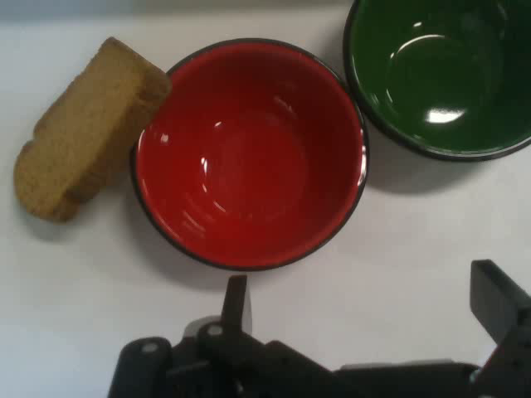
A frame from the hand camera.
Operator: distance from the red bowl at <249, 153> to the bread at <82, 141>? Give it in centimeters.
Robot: 11.7 centimeters
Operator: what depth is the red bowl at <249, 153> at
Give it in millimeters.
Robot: 378 millimeters
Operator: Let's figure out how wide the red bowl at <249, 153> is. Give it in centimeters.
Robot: 14.7 centimeters
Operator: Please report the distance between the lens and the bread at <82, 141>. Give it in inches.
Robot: 13.3 inches
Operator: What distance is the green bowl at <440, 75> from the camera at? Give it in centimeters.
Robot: 38.5 centimeters
